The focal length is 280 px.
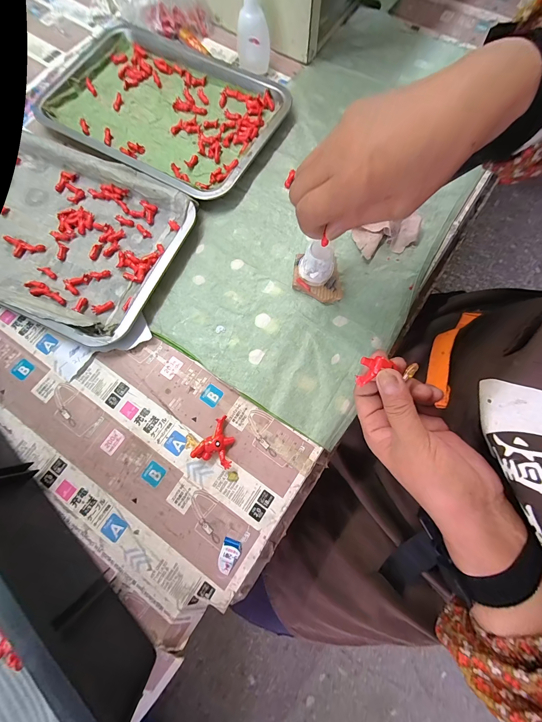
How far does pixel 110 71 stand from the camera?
0.406 m

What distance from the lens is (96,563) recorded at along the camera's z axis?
0.260m

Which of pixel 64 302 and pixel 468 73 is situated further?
pixel 64 302

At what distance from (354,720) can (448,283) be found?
4.724 ft

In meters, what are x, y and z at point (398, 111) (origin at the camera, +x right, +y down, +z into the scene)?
(0.082, -0.159, 0.176)

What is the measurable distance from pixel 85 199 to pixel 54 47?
30.0cm

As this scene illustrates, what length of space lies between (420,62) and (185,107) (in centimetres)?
33.6

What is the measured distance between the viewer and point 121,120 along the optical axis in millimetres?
389

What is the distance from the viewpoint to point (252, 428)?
11.33 inches

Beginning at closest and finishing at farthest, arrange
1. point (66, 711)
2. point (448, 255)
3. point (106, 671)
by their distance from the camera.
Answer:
1. point (66, 711)
2. point (106, 671)
3. point (448, 255)

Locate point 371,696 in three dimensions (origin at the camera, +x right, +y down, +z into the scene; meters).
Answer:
(0.299, 0.997, 0.819)

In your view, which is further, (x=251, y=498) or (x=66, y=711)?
(x=251, y=498)

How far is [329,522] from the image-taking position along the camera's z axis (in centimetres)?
39.8

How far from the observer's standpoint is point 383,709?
81.3cm

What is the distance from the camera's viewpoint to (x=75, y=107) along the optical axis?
0.391m

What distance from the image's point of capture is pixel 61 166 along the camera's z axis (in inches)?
14.36

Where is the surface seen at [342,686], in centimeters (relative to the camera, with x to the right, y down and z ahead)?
(21.6, 99.1, 83.8)

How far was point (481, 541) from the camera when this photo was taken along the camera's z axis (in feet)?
0.631

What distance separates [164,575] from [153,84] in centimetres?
62.4

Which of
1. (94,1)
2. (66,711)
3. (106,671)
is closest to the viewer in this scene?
(66,711)

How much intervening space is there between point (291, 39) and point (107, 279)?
42.2 centimetres

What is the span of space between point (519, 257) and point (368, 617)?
1312 mm
